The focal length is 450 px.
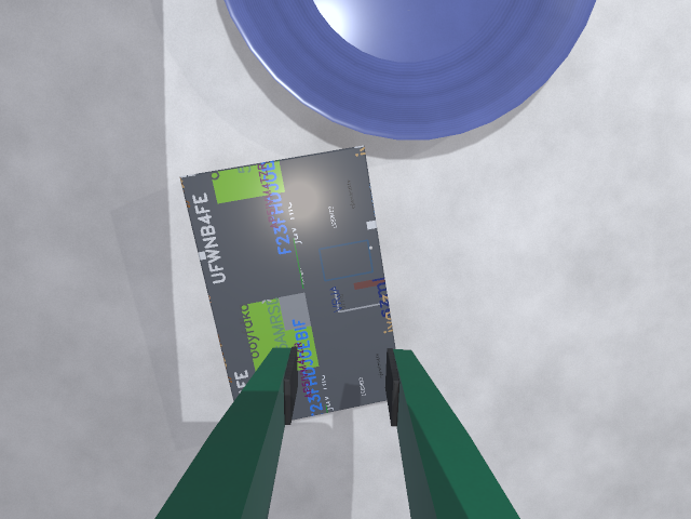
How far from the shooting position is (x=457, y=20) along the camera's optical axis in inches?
10.09

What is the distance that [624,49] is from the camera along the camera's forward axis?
0.895ft

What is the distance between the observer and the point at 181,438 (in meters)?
0.292

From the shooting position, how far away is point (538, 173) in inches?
11.11

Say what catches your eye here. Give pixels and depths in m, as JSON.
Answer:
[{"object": "box", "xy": [296, 274], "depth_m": 0.248}]

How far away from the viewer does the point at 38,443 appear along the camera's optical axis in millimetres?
283

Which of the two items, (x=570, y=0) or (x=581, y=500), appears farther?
(x=581, y=500)

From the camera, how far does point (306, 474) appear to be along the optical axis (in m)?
0.306

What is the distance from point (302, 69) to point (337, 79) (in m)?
0.020

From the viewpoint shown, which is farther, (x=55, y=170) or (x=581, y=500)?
(x=581, y=500)

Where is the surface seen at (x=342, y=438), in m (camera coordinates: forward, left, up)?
(0.304, 0.001, -0.121)

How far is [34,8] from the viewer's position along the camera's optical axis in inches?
9.38

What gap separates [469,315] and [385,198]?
0.312 ft

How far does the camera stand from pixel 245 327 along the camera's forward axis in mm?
250

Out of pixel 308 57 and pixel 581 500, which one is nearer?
pixel 308 57

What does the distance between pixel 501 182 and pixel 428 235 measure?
56 mm

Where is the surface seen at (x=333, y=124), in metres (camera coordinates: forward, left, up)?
(0.264, 0.007, 0.079)

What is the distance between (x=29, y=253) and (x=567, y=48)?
1.063ft
